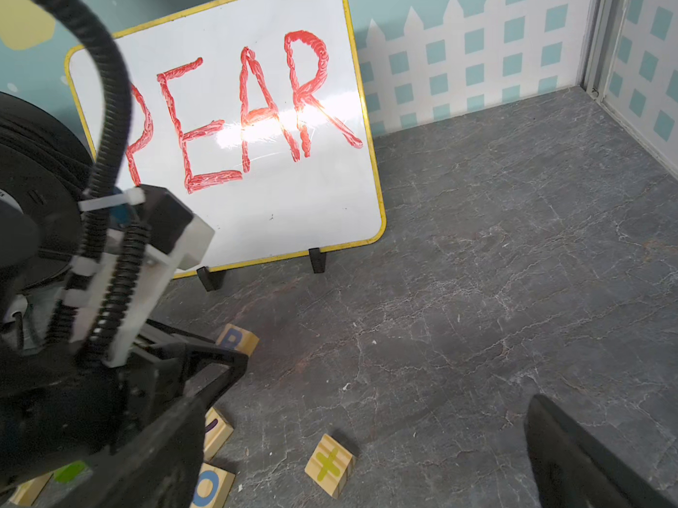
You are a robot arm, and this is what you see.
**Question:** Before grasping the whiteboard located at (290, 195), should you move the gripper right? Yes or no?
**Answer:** no

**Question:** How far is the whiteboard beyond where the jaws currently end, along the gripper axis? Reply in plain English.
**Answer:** 12.4 in ahead.

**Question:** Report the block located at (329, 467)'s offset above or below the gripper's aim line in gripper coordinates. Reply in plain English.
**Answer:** It's 7.1 in down in the gripper's frame.

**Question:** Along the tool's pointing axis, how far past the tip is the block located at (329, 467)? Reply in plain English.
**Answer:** Something like 3.6 in.

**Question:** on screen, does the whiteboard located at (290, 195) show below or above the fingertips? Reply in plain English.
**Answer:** In the image, the whiteboard located at (290, 195) is above the fingertips.

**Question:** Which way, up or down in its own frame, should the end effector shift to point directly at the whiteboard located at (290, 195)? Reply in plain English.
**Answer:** Go down.

